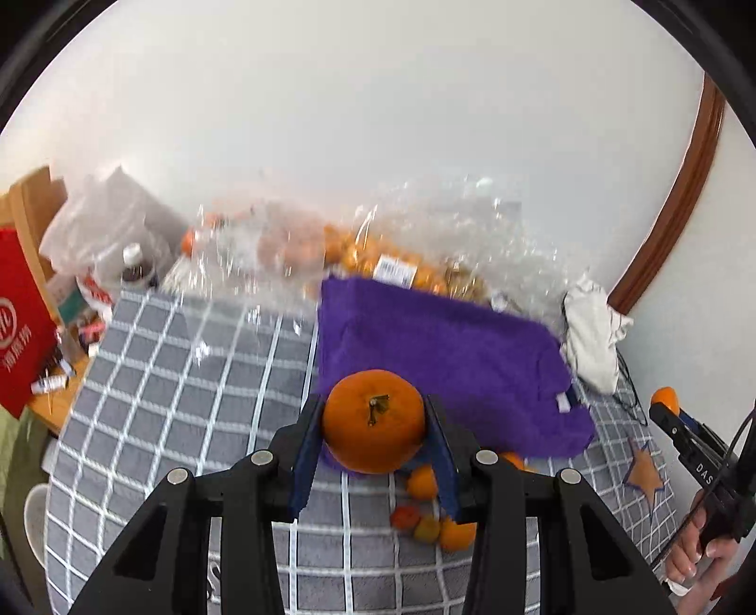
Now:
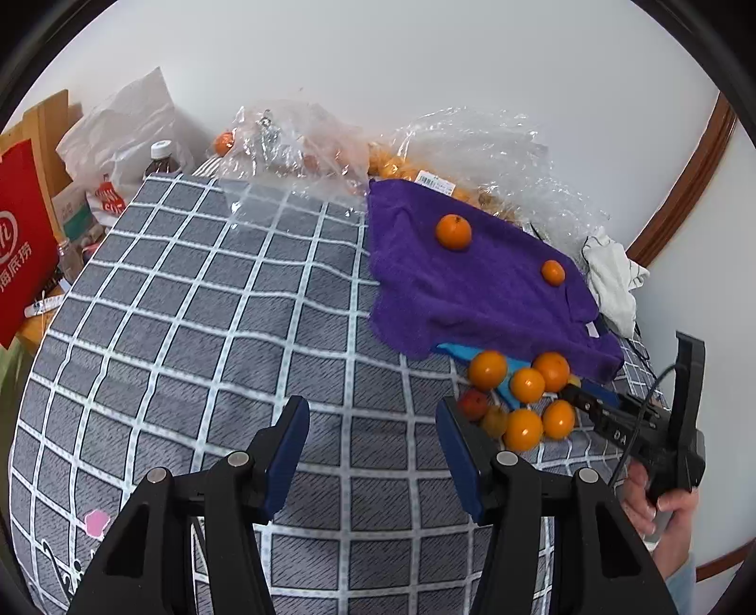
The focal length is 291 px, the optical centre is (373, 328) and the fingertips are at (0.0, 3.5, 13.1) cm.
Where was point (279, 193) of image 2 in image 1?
[237, 310]
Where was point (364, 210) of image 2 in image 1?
[318, 320]
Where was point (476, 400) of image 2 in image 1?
[408, 515]
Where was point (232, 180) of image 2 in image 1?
[195, 298]
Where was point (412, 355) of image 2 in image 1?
[352, 475]
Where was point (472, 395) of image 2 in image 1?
[406, 509]
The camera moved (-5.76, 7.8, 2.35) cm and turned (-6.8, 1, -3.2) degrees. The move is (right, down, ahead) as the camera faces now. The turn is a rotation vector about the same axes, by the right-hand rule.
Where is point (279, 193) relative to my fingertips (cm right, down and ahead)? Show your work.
Match in image 1: (237, 310)
Lens distortion: too large to triangulate
Estimated depth ≈ 26.9 cm
Right of the camera ≈ -9.8 cm
Down from the camera ≈ -14.1 cm
From the fingertips = (right, down, depth) - fingertips = (-9.8, -14.1, 26.9) - (0.0, 3.5, 13.1) = (-9.8, -17.6, 13.8) cm
Would the fingertips close on that exact spot? no
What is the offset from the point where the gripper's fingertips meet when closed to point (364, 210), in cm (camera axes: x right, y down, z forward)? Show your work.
Match in image 1: (318, 320)
Lens distortion: too large to triangulate
Estimated depth ≈ 30.2 cm
Right of the camera ≈ -1.0 cm
Down from the camera ≈ -12.9 cm
From the fingertips = (right, down, depth) - fingertips = (-1.0, -12.9, 30.2) - (0.0, 3.5, 13.1) = (-1.0, -16.4, 17.1) cm
Would the fingertips close on that exact spot? no
